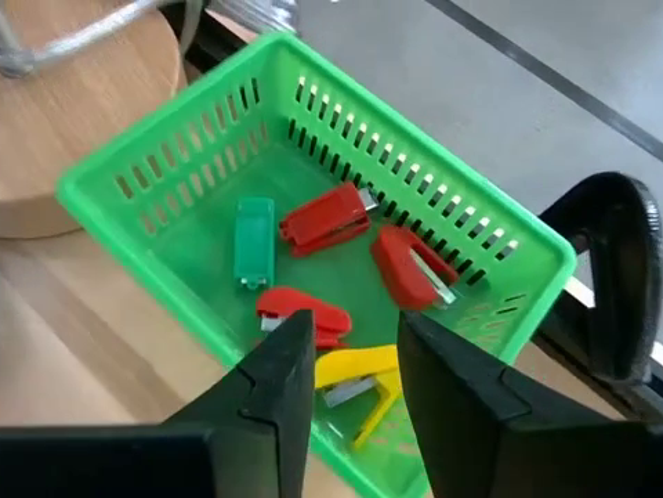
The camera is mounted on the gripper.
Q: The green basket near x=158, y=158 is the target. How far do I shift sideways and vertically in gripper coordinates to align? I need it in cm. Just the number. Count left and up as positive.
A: 7.2, 2.8
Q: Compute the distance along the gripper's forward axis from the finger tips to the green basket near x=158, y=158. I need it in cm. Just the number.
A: 7.8
